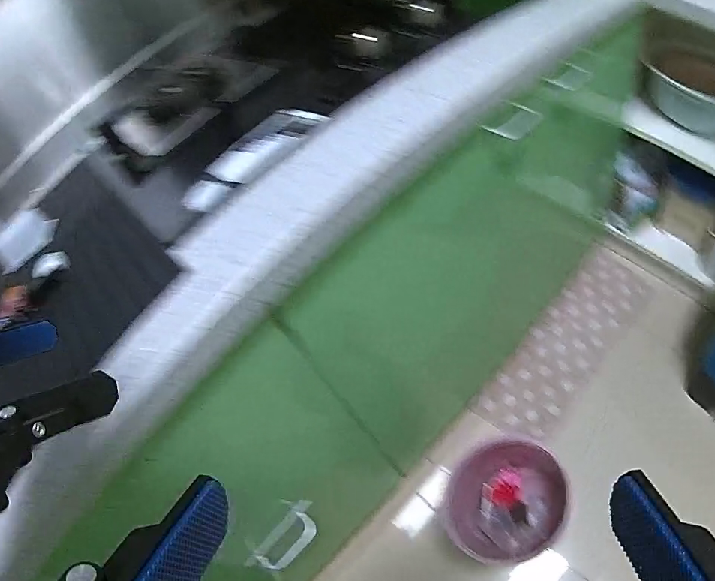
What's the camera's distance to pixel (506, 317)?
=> Roughly 85 cm
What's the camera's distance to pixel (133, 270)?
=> Roughly 39 cm
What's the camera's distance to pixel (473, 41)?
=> Roughly 48 cm
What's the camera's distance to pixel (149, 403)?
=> Roughly 32 cm
